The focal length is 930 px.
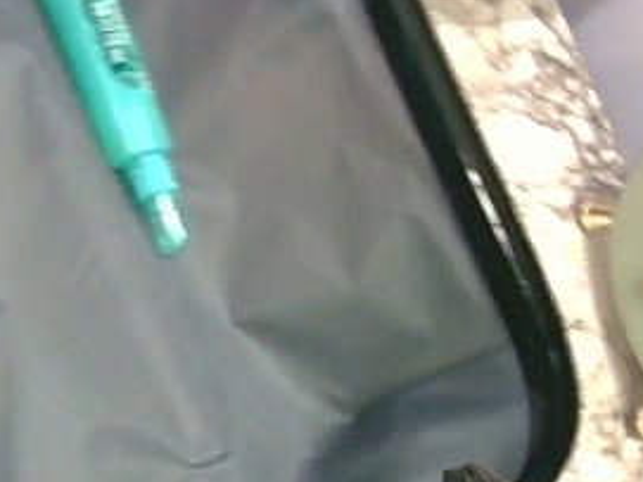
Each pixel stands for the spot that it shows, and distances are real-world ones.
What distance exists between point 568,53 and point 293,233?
0.428 m

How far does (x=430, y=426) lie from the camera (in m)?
0.410

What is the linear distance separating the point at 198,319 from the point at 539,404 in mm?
153

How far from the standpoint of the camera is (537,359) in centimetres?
40.8

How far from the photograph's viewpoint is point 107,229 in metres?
0.383

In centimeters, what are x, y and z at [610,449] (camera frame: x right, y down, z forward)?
(19.0, 13.8, 62.3)

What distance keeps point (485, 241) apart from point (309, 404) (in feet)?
0.362

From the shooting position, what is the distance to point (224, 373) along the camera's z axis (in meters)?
0.414

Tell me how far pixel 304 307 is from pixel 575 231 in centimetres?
31.8

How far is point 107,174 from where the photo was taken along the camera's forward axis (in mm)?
406

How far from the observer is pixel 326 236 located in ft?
1.429

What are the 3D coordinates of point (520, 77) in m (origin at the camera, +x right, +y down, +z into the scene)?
(0.143, -0.117, 0.721)

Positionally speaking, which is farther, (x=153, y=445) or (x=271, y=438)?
(x=271, y=438)

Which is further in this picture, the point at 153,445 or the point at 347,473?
the point at 347,473

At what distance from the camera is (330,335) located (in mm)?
439

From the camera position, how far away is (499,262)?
0.415 meters

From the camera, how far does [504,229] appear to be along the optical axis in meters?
0.414

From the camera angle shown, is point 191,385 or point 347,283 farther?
point 347,283

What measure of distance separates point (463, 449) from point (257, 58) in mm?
198

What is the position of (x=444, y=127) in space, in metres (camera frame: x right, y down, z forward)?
(0.052, -0.048, 0.421)

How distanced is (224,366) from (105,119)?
0.398ft
